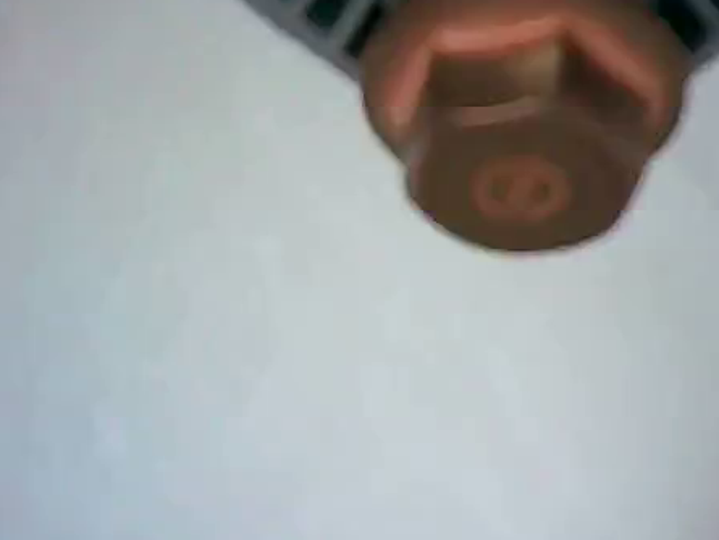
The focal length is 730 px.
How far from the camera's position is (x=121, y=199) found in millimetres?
288

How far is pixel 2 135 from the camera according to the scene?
0.291 metres

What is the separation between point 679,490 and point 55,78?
0.276m

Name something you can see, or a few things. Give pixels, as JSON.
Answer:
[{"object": "copper-coloured bolt", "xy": [521, 131]}]

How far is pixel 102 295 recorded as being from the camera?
301 millimetres

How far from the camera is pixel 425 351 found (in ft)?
0.908

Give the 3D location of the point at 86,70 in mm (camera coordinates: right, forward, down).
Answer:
(-105, 276, -77)

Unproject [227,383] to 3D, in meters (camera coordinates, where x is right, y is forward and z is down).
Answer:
(-0.054, 0.298, 0.047)

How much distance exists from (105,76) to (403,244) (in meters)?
0.131

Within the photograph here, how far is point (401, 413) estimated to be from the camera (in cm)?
28.5

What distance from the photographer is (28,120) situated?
0.942 ft

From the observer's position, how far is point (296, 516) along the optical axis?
305 mm

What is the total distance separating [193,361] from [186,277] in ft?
0.117

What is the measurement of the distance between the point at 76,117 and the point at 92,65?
22 millimetres

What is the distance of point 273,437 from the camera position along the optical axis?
11.77 inches
